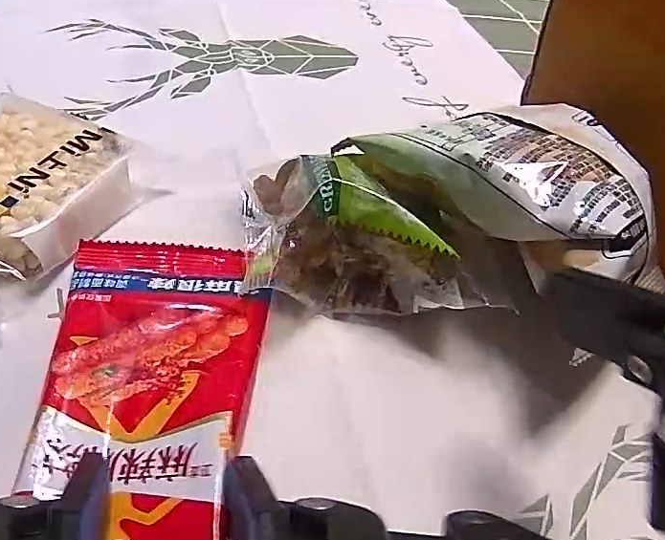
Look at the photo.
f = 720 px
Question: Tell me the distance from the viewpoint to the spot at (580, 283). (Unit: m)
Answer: 0.158m

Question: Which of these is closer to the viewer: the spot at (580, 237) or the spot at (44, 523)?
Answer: The spot at (44, 523)

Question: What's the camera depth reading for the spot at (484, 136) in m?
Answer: 0.218m

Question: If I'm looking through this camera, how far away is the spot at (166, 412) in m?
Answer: 0.157m

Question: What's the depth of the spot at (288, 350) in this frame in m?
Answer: 0.210m

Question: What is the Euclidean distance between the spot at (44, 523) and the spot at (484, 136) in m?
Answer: 0.171m

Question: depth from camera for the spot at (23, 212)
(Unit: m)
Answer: 0.206m

